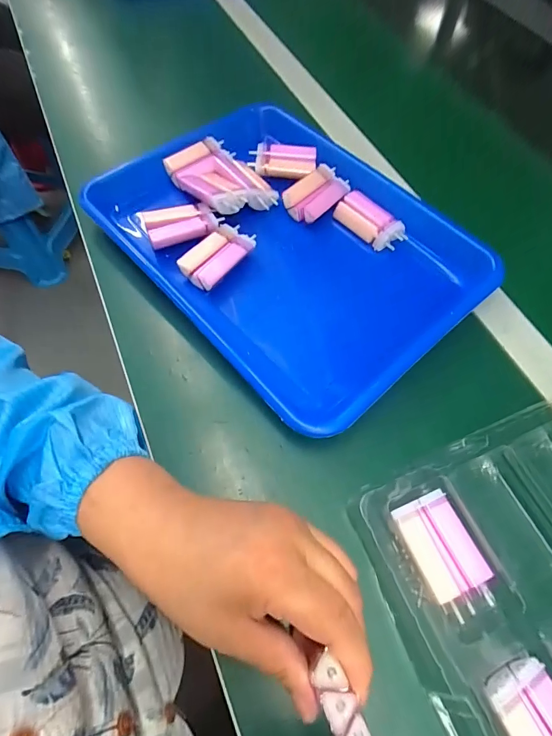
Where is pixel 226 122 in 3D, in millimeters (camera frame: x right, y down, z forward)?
(-52, -257, 411)

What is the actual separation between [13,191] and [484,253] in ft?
4.023

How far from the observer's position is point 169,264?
13.95 inches

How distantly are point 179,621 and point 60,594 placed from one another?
0.346 ft

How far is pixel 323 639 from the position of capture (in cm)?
17.6

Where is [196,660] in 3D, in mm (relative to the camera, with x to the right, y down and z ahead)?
(-78, 286, 384)

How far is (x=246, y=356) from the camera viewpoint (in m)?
0.319

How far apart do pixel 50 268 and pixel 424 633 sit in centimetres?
150.7

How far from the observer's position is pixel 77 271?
1.519 m

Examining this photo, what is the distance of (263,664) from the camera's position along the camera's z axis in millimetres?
191

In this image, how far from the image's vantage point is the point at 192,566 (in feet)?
0.612

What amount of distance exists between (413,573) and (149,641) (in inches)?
8.23

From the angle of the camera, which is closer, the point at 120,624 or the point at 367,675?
the point at 367,675

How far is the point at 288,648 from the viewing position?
192 millimetres

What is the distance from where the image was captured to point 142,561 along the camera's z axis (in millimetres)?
200

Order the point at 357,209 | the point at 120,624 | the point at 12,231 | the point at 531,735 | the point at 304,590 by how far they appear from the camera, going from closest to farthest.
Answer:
the point at 304,590
the point at 531,735
the point at 120,624
the point at 357,209
the point at 12,231

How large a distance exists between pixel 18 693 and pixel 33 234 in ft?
4.403

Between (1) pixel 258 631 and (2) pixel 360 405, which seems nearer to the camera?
(1) pixel 258 631

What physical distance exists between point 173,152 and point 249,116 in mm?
95

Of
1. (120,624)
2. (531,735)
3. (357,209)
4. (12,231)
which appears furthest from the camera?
(12,231)

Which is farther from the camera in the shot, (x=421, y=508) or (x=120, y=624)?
(x=120, y=624)

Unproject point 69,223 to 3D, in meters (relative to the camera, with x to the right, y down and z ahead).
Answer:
(-0.677, -0.474, 1.292)

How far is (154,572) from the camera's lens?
19.8 centimetres
